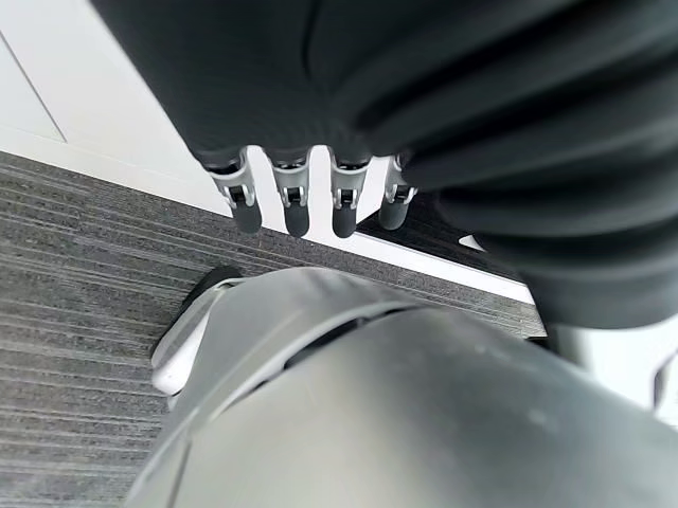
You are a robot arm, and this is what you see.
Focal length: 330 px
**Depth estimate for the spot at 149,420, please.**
541 millimeters

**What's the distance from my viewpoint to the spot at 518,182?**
60 millimeters

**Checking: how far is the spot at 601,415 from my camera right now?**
79 millimeters

